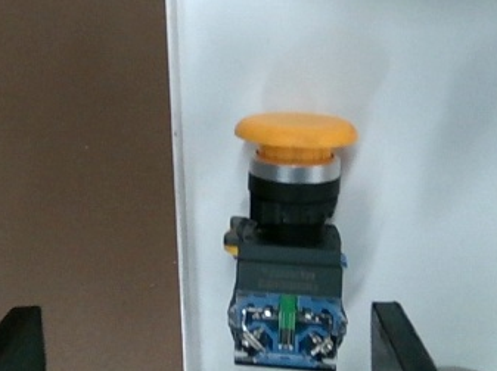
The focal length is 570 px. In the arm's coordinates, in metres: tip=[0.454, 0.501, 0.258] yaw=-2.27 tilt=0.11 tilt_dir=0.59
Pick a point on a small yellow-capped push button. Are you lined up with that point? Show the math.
Small yellow-capped push button: pixel (289, 136)
Where the gripper would land: (229, 257)
Gap right in the image ≈ 0.023 m
Gap up in the image ≈ 0.048 m
Image right, in the arm's axes = (cos(yaw), sin(yaw)) = (cos(-2.27), sin(-2.27)) = (-0.644, -0.765)
Image up, in the arm's axes = (-sin(yaw), cos(yaw)) = (0.765, -0.644)
Move = gap right × image right + gap up × image up = 0.023 × (-0.644, -0.765) + 0.048 × (0.765, -0.644) = (0.022, -0.049) m
Target = tip + move = (0.454, 0.501) + (0.022, -0.049) = (0.476, 0.452) m
Distance to move = √(0.022² + (-0.049)²) = 0.054 m
Lined up (within 0.02 m)? 0.054 ≥ 0.02, so no
